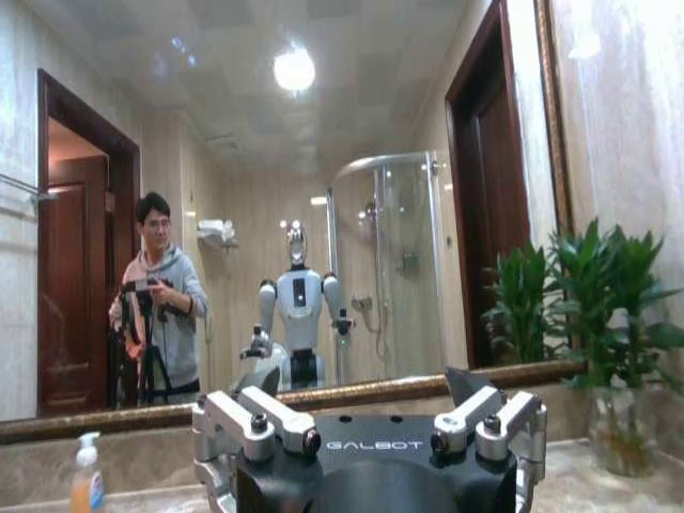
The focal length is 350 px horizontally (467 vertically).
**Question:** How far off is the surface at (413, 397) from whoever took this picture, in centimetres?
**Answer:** 76.9 centimeters

